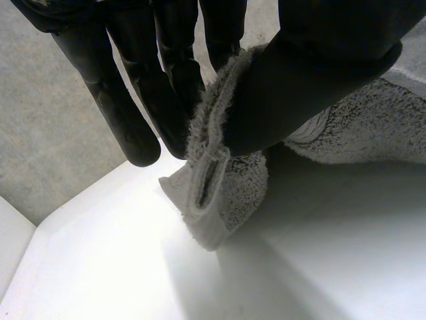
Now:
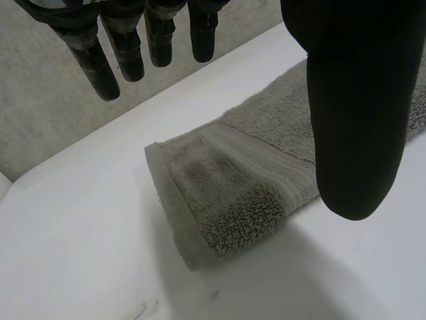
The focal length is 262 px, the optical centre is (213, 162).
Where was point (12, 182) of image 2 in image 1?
[36, 226]
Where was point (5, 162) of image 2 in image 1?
[29, 207]
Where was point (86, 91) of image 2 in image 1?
[103, 134]
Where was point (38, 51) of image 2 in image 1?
[59, 102]
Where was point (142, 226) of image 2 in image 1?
[178, 268]
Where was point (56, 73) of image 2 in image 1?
[75, 120]
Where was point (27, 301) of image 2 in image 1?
out of view
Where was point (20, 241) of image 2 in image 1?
[57, 287]
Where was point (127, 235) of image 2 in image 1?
[165, 278]
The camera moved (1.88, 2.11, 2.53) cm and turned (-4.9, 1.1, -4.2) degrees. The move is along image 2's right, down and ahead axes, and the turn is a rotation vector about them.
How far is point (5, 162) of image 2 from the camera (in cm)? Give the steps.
Match in image 1: (29, 207)
Lens distortion: small
Corrected for the turn = (29, 207) rotated by (4.9, -1.1, 4.2) degrees = (21, 171)
Disparity in x = 21 − 5 = 16 px
Pixels from centre = 21 − 213 = -192 px
Depth = (focal length × move right − pixels from centre × move ahead) / disparity = (262 × 1.88 − (-192) × 2.53) / 16 = (492.56 − (-485.76)) / 16 = 978.32 / 16 = 61.1 cm
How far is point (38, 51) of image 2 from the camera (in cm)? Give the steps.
Match in image 1: (59, 102)
Lens distortion: small
Corrected for the turn = (59, 102) rotated by (4.9, -1.1, 4.2) degrees = (54, 65)
Disparity in x = 54 − 38 = 16 px
Pixels from centre = 54 − 213 = -159 px
Depth = (focal length × move right − pixels from centre × move ahead) / disparity = (262 × 1.88 − (-159) × 2.53) / 16 = (492.56 − (-402.27)) / 16 = 894.83 / 16 = 55.9 cm
